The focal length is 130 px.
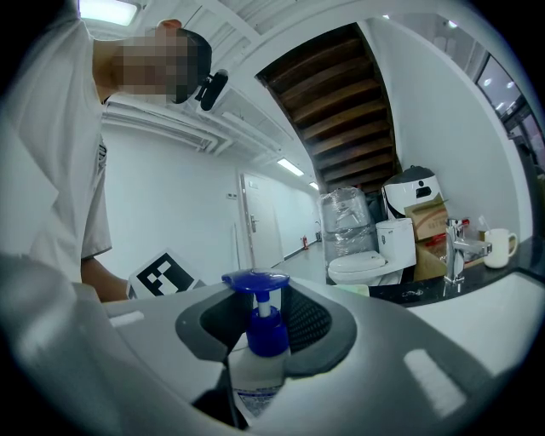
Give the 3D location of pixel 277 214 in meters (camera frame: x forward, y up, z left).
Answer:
(3.034, 0.047, -0.119)

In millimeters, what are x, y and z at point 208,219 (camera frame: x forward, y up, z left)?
(1750, -45, 925)

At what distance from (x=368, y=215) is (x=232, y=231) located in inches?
73.02

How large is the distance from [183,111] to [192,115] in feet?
0.451

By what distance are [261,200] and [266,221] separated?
45.7cm

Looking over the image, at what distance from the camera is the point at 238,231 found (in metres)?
2.107

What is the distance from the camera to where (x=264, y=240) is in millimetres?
2491

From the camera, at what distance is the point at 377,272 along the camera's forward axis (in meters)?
0.680

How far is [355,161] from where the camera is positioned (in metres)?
1.720

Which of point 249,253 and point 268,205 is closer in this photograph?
point 249,253

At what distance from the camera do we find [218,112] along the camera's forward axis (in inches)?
58.06

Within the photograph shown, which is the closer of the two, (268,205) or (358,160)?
(358,160)

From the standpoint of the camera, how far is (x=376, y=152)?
147.1 cm

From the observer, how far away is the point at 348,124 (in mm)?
1317

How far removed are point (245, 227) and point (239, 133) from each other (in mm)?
1550

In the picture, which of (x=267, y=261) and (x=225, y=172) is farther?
(x=267, y=261)

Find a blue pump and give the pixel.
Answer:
[260,319]

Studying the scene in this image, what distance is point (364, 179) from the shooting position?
71.79 inches
